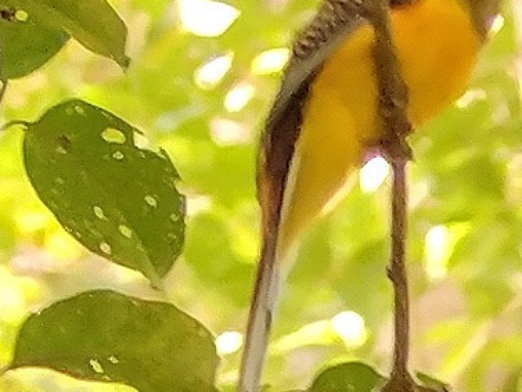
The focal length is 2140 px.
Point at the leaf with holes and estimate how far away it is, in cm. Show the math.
Position in the image: (123, 346)
Edge pixels: (22, 324), (215, 369)
Span in pixels = sqrt((215 - 22)**2 + (369 - 324)**2) = 198 px
Real span ~ 6.8 cm
Distance = focal length * real span / span in pixels = 2140 * 6.8 / 198 = 73.5 cm
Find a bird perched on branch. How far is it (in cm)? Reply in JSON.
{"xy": [348, 92], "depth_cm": 93.7}
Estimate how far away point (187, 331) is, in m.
0.742
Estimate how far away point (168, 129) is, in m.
1.266
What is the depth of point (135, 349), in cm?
73.5
